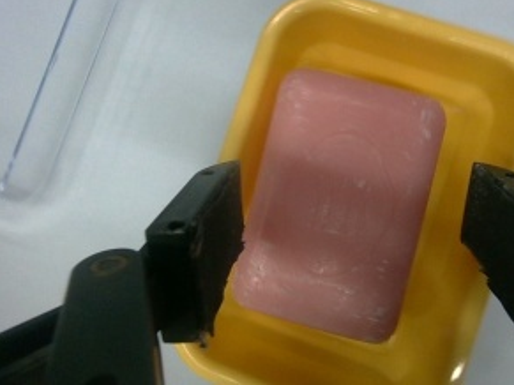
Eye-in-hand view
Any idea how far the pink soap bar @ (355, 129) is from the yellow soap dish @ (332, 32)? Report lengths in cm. 3.9 cm
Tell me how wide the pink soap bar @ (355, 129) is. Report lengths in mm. 49 mm
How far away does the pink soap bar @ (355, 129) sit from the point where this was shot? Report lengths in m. 0.113 m
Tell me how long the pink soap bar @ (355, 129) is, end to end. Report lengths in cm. 7.5 cm
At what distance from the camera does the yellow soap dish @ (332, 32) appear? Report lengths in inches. 5.1 in
